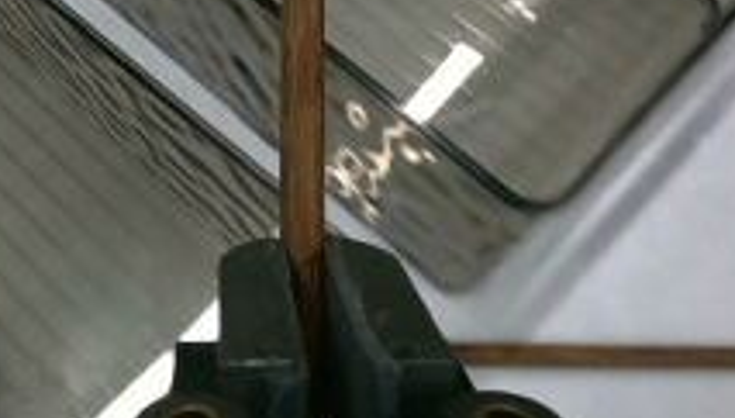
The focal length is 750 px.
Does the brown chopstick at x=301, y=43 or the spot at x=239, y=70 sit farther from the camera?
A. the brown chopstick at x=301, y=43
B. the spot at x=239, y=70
B. the spot at x=239, y=70

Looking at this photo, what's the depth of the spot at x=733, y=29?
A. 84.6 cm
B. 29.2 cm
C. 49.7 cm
B. 29.2 cm

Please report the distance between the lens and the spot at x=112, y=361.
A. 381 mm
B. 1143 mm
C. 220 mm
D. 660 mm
C. 220 mm

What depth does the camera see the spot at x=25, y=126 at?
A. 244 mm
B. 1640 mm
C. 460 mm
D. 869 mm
A. 244 mm

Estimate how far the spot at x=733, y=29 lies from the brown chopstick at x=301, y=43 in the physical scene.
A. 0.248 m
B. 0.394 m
A. 0.248 m

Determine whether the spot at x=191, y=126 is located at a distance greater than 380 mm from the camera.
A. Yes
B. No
B. No

